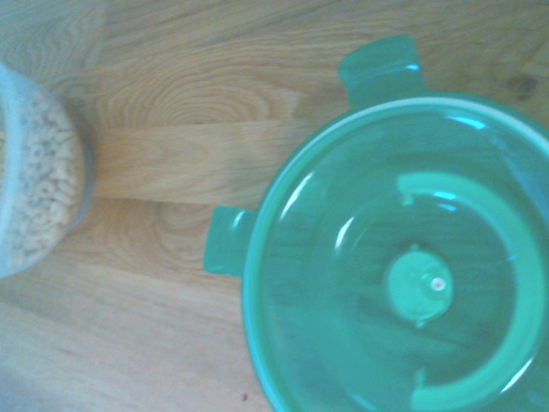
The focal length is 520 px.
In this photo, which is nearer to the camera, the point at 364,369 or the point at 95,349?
the point at 364,369

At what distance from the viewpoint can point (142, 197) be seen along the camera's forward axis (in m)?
0.357

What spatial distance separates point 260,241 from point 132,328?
0.145 meters

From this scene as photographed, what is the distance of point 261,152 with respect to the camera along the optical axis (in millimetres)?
299

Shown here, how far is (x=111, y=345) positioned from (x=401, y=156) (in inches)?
9.61

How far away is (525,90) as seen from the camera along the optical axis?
0.218 m

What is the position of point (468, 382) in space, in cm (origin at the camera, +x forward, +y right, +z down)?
(22.0, 8.1, 7.6)

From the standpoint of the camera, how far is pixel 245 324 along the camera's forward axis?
0.828ft

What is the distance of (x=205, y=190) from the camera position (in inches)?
12.68

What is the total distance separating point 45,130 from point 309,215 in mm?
200

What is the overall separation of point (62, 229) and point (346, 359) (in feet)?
0.723

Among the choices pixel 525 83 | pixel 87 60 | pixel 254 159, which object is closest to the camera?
pixel 525 83

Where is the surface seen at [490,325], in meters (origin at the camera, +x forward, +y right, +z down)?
(0.218, 0.089, 0.052)

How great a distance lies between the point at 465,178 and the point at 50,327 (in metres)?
0.337

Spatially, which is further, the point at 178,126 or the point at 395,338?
the point at 178,126

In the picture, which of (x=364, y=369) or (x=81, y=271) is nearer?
(x=364, y=369)

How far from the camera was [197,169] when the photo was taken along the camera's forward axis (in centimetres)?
32.8

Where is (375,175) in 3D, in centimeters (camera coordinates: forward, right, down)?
(24.7, 4.7, -1.2)

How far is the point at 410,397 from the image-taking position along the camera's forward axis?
23.4 cm

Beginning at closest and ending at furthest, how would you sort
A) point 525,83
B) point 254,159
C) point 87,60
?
1. point 525,83
2. point 254,159
3. point 87,60

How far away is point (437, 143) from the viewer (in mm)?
230

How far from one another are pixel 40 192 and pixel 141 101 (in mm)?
91

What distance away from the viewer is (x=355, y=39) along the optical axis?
0.881 feet
